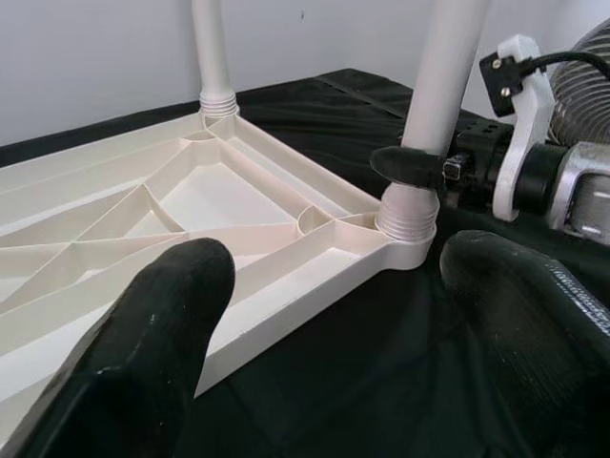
Q1. What's the distance to the spot at [543, 284] from the camera position? Answer in centimetres. Round it.
A1. approximately 7 cm

Q2. Between the spot at [294, 281] and the spot at [308, 365], which is further from where the shot was taken?
A2. the spot at [294, 281]

Q3. Estimate the distance between the camera and the spot at [309, 166]. Answer in centimetres. Round it.
A3. approximately 35 cm

